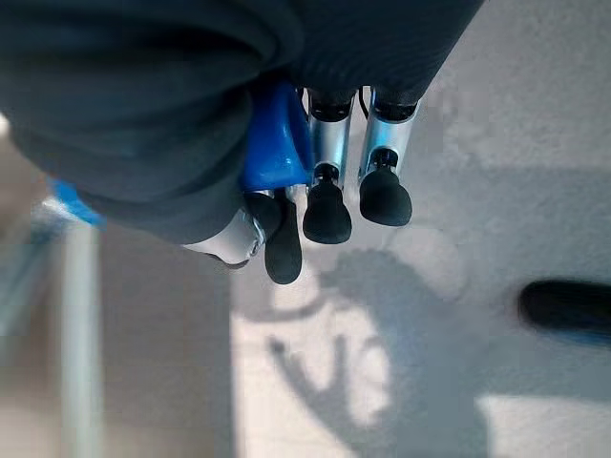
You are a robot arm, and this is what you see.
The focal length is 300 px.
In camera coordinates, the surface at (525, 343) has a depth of 14.8 inches.
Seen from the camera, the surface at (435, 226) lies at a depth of 16.1 inches.
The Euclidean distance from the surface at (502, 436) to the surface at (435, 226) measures 10.8 inches.
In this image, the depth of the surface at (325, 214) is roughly 4.7 inches.
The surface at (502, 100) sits 15.5 inches from the camera.
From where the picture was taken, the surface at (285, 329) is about 18.0 inches away.
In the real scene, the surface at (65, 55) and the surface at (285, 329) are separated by 17.6 inches, point to point.
